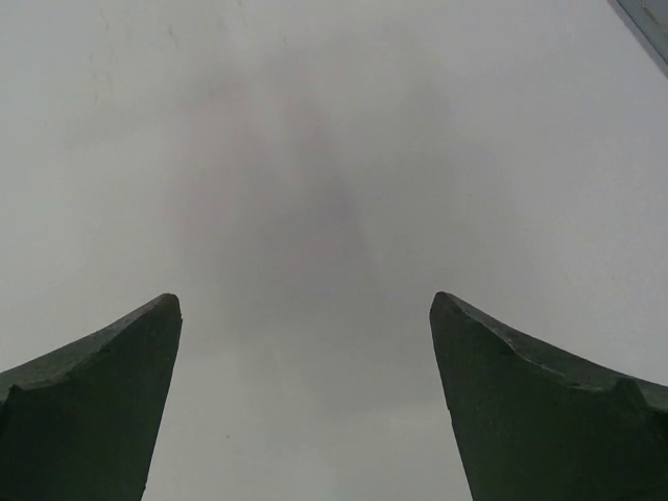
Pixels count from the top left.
which is deeper point (x=607, y=344) or point (x=433, y=128)
Reply in plain English.

I'd go with point (x=433, y=128).

Out of point (x=643, y=404) and point (x=575, y=270), which is closer in? Reply in plain English.

Should be point (x=643, y=404).

What's the depth to point (x=240, y=331)? Reply in plain English.

21.8 cm or so.

Give me the depth of point (x=402, y=53). Reply in plain English.

That's 26.3 cm.

Quick check: how far is point (x=402, y=53) from point (x=575, y=270)? Reply in plain English.

They're about 15.2 cm apart.

